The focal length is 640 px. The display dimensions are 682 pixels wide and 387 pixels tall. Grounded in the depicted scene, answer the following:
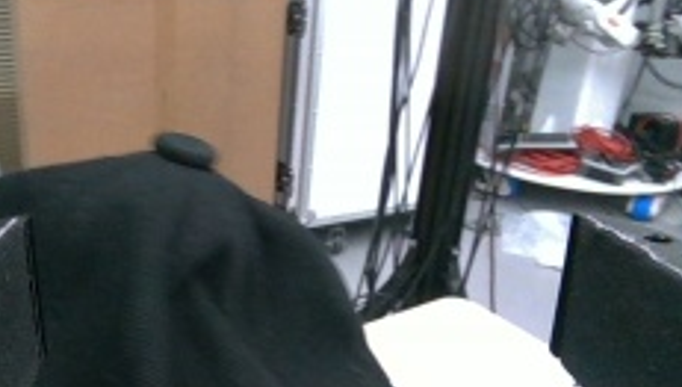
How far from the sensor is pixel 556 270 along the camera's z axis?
7.678ft

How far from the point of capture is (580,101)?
2984 millimetres

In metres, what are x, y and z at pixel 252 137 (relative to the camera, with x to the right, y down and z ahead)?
(-0.271, -0.168, 1.922)

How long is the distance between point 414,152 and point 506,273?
96.4 centimetres

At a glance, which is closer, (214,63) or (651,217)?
(214,63)

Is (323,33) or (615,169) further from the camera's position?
(615,169)

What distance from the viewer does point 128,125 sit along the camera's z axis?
167.6 centimetres

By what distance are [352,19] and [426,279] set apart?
868 millimetres

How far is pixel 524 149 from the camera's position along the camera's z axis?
2.99 m

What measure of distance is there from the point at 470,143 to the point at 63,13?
1.01 metres

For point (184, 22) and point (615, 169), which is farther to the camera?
point (615, 169)

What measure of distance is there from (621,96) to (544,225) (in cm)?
83.7

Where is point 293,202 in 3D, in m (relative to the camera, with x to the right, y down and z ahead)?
(-0.166, 0.031, 2.168)

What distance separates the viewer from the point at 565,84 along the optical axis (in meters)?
3.00

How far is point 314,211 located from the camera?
2.19m

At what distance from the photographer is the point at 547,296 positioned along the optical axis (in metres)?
2.16

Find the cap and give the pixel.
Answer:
(196, 314)

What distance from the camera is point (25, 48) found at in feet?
4.89
